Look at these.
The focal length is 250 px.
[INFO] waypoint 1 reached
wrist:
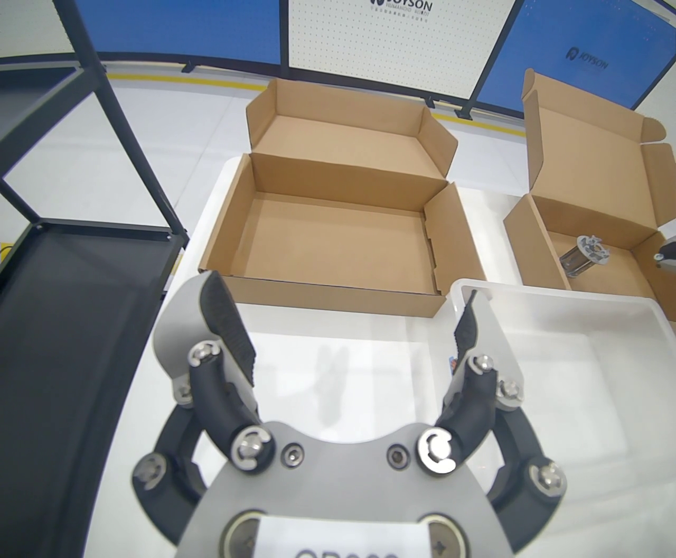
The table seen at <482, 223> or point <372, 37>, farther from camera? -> point <372, 37>
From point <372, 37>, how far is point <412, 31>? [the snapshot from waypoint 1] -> around 0.8 feet
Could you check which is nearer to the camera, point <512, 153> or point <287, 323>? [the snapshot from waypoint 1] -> point <287, 323>
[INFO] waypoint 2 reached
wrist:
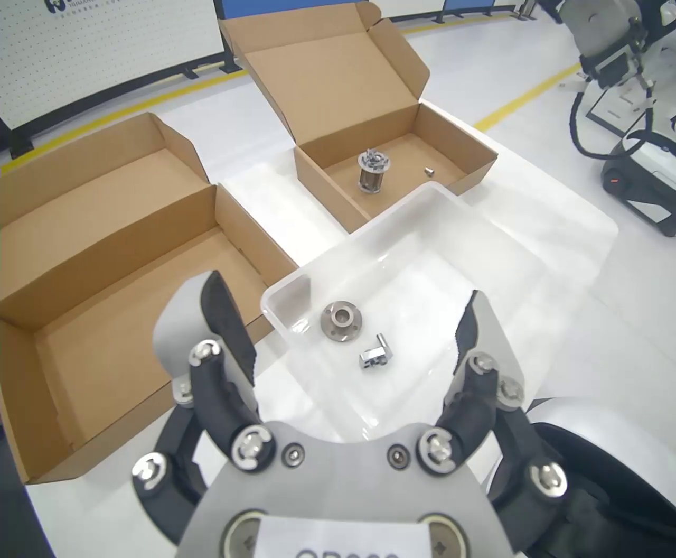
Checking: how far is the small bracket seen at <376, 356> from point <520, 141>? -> around 6.3 feet
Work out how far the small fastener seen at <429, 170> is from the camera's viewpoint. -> around 1.6 feet
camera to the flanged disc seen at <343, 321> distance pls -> around 1.1 feet
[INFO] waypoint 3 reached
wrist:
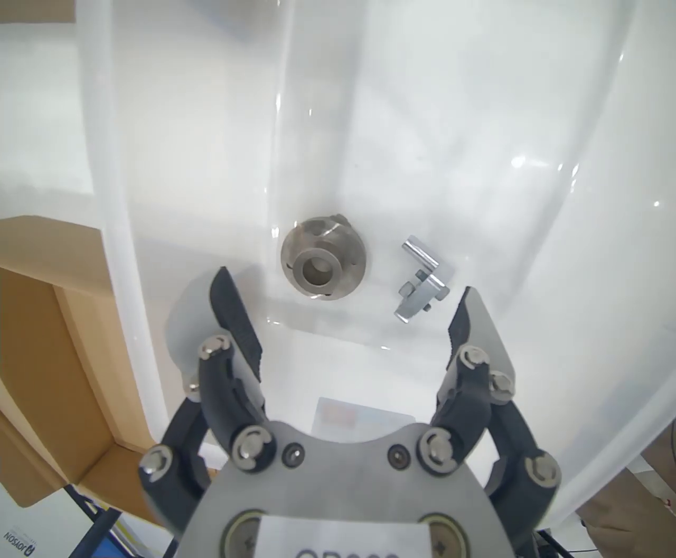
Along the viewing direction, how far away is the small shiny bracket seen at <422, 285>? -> around 0.5 feet
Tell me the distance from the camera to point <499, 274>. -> around 0.5 feet
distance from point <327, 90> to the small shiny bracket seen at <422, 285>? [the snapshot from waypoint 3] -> around 0.4 feet
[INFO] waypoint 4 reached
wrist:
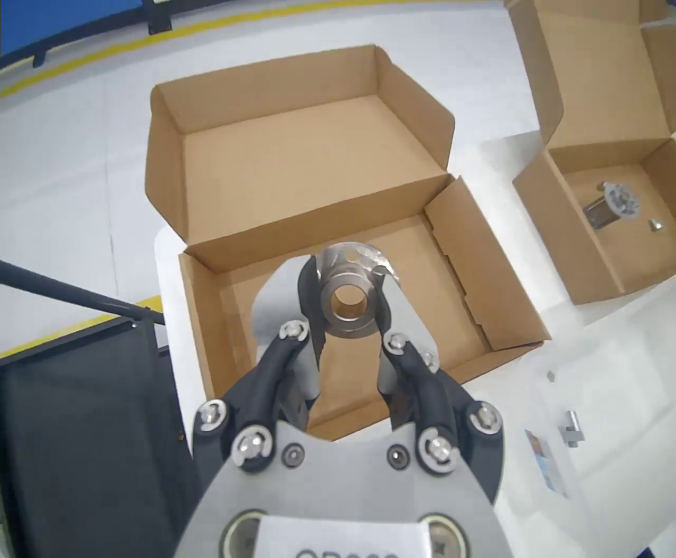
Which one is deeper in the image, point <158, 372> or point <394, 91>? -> point <158, 372>
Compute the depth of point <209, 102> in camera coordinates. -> around 1.0 feet
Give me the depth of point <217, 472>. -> around 0.2 feet
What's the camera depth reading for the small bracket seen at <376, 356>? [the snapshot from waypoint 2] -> around 1.0 feet
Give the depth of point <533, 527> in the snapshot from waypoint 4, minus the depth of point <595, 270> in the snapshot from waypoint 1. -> -0.6 feet
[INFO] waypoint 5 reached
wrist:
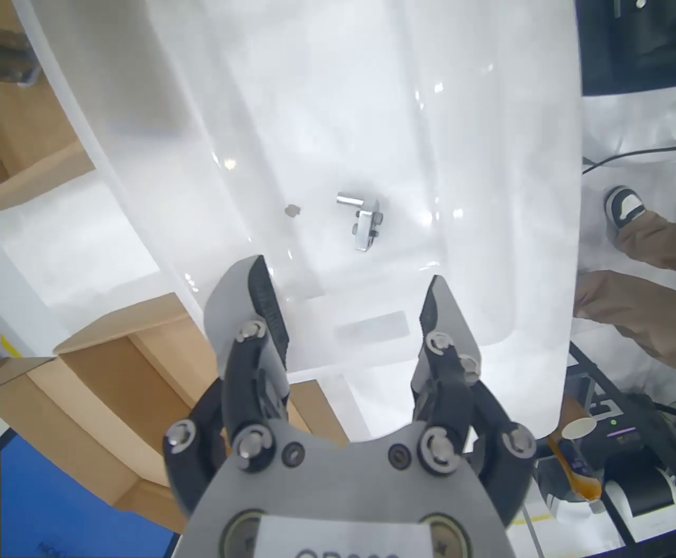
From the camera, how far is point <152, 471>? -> around 1.2 feet
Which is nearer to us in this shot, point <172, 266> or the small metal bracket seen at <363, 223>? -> point <172, 266>
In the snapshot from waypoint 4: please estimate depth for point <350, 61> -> around 1.1 feet
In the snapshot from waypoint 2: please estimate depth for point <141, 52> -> around 4.3 feet
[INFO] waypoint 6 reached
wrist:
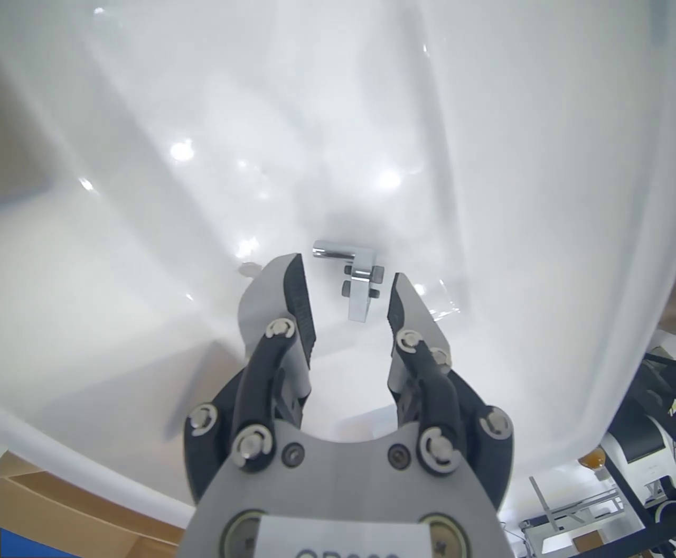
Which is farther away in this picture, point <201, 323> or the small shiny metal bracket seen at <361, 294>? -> point <201, 323>
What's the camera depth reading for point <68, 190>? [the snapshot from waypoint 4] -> around 3.0 feet
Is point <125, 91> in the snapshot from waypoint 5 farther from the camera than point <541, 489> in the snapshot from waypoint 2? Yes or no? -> yes
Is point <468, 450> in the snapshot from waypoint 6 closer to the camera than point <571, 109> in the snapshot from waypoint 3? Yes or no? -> yes
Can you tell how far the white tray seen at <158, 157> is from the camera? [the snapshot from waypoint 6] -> around 0.4 feet
